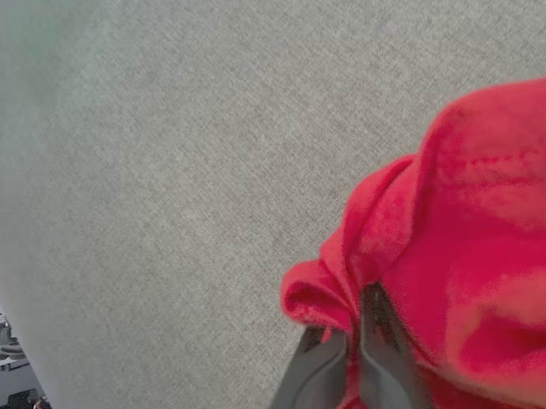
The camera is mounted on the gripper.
How far back from the lens is the surface at (398,45)? Answer in a sentence. The distance from the camera to the surface at (398,45) comes out to 158 millimetres.
does the camera sit more than 300 millimetres from the grey fabric tabletop located at (197,98)
Write 1 for yes and 0 for no. If something is missing from the image, reply "null". 0
